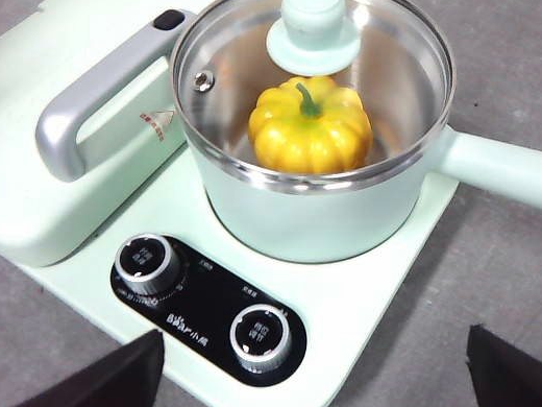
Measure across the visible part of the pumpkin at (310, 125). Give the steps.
Real span ≈ 8.0 cm
Edges: (247, 125), (371, 125)
Apparent span = 371 − 247 = 124 px
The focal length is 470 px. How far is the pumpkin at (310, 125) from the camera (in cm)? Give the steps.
Distance from the camera = focal length × real span / apparent span = 470 × 8.0 / 124 = 30.3 cm
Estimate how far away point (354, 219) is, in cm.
26.1
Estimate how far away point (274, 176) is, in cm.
22.7
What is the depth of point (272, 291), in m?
0.292
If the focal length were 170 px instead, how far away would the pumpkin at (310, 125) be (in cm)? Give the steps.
Distance from the camera = focal length × real span / apparent span = 170 × 8.0 / 124 = 11.0 cm
